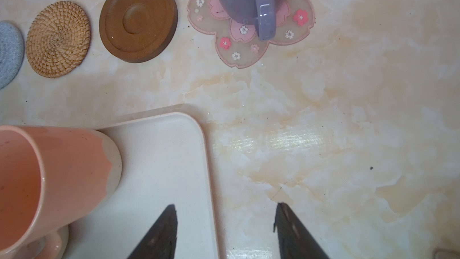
Panning which way, right or left, would be sensible if you want the peach-orange cup seen at (12,201) centred in the shot? left
Looking at a transparency of this image from the side where it reads correctly, is the peach-orange cup seen at (12,201) to the left or right? left
